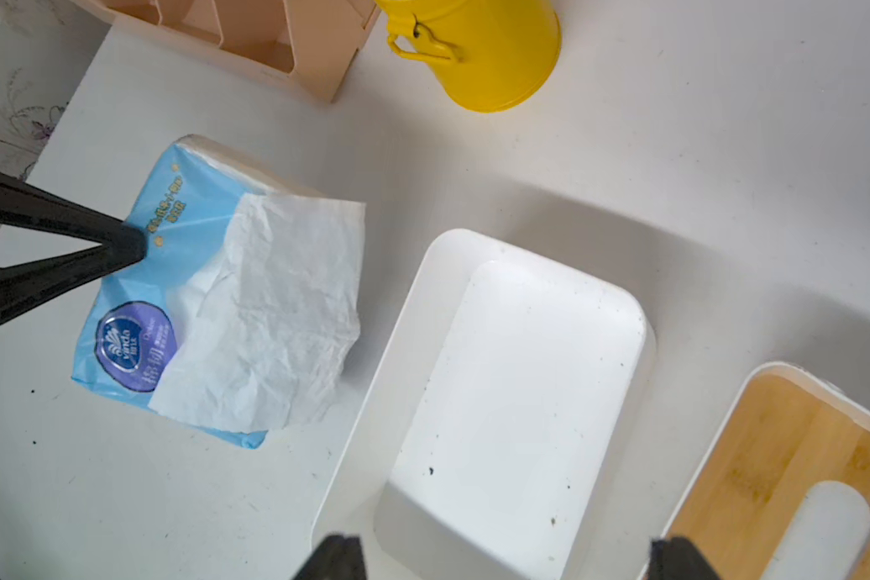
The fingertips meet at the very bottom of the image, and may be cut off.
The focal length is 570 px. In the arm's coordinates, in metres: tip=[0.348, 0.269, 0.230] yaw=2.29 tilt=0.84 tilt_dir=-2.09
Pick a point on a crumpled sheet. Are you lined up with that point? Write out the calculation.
Crumpled sheet: at (275, 311)
Going straight down, the gripper lands at: (641, 485)
Gap right in the picture ≈ -0.159 m
Gap up in the picture ≈ 0.074 m
Picture right, in the arm's axes = (cos(yaw), sin(yaw)) = (cos(2.29), sin(2.29)) = (-0.659, 0.752)
Picture up, in the arm's axes = (-sin(yaw), cos(yaw)) = (-0.752, -0.659)
Move = gap right × picture right + gap up × picture up = -0.159 × (-0.659, 0.752) + 0.074 × (-0.752, -0.659) = (0.049, -0.168) m
Goal = tip + move = (0.348, 0.269) + (0.049, -0.168) = (0.397, 0.101) m
Distance to move = √(0.049² + (-0.168)²) = 0.175 m
Lined up (within 0.02 m)? 0.175 ≥ 0.02, so no
